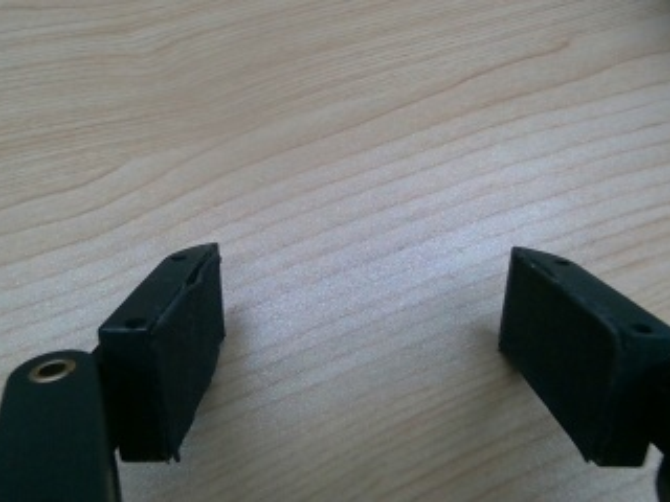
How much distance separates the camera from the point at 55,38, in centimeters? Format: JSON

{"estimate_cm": 15.7}

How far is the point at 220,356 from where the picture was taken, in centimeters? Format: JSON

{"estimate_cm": 10.2}

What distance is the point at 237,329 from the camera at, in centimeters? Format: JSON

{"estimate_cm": 10.6}

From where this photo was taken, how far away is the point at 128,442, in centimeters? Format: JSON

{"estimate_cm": 6.3}

